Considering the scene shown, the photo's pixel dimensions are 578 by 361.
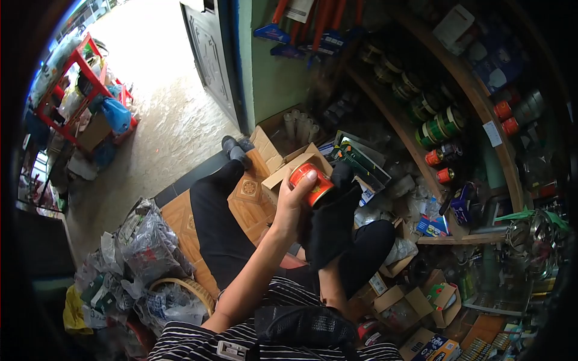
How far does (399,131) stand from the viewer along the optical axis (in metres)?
0.644

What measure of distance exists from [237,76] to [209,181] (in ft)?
1.426

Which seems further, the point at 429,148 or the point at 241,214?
the point at 241,214

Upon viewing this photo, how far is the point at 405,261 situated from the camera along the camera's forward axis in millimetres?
887

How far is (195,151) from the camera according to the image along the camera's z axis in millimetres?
1074

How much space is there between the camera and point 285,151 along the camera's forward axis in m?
1.153

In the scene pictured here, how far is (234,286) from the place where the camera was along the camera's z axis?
0.311 meters

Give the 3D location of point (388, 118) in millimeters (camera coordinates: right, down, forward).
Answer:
(363, -273, 653)

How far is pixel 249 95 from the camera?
679 millimetres

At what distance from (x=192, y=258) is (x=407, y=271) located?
129.8 centimetres

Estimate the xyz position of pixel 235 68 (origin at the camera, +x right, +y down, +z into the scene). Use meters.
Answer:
(-0.248, -0.456, 0.587)

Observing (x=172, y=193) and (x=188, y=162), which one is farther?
(x=188, y=162)

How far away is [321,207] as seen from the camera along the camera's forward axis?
294 millimetres

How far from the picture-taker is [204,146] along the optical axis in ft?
3.601

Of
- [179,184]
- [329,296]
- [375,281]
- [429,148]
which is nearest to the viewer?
[329,296]

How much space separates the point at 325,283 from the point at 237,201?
793mm

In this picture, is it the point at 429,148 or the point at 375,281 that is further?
the point at 375,281

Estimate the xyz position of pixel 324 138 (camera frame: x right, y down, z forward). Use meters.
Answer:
(0.139, -0.253, 0.977)

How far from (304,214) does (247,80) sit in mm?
556

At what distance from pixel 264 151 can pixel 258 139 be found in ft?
0.244

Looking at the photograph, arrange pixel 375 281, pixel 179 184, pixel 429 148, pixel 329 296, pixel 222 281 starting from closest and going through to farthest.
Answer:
pixel 329 296 < pixel 222 281 < pixel 429 148 < pixel 375 281 < pixel 179 184

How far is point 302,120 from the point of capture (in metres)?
0.946

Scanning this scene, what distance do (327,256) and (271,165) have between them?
0.684 metres
